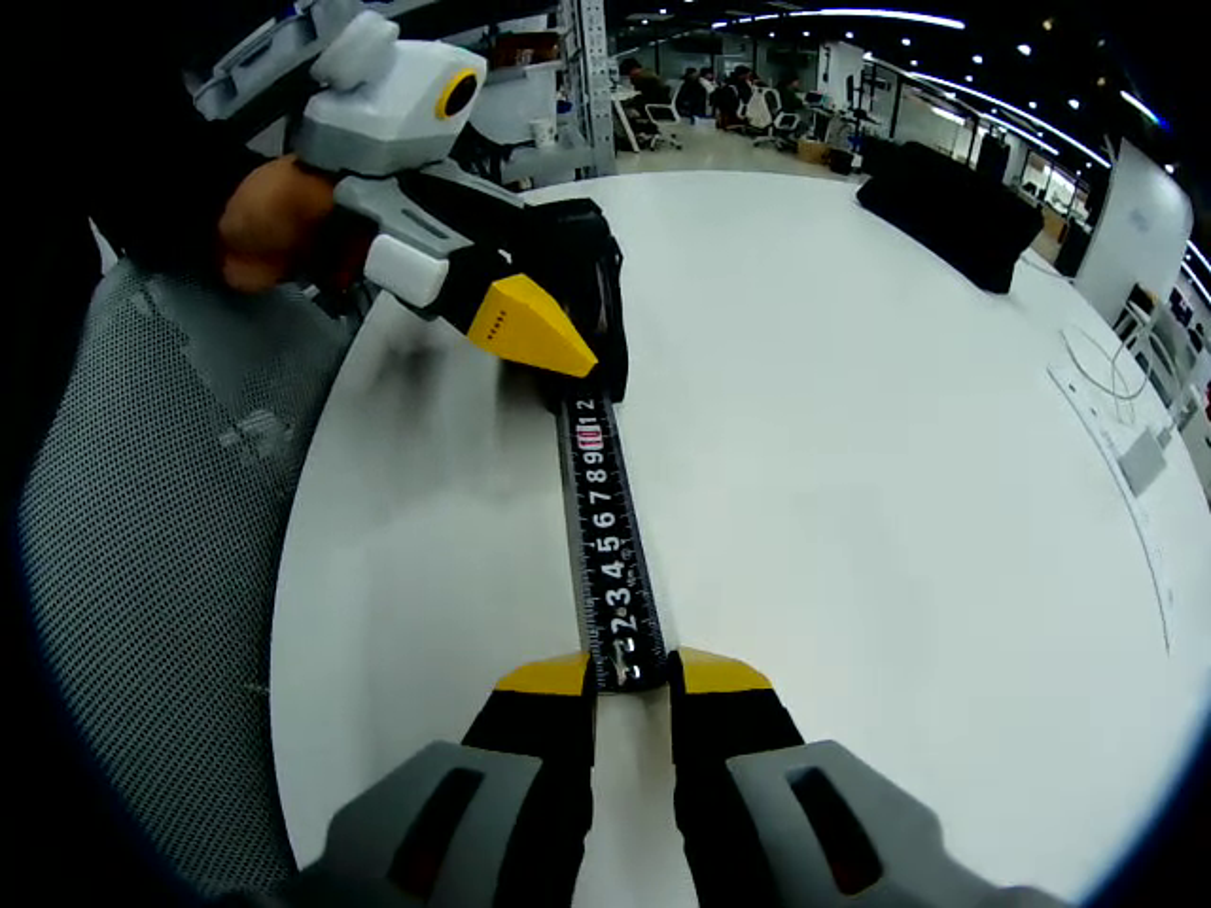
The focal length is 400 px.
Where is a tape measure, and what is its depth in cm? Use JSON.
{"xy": [619, 623], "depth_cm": 11.9}
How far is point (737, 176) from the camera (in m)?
0.419
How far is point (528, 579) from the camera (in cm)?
14.4
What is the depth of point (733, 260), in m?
0.271
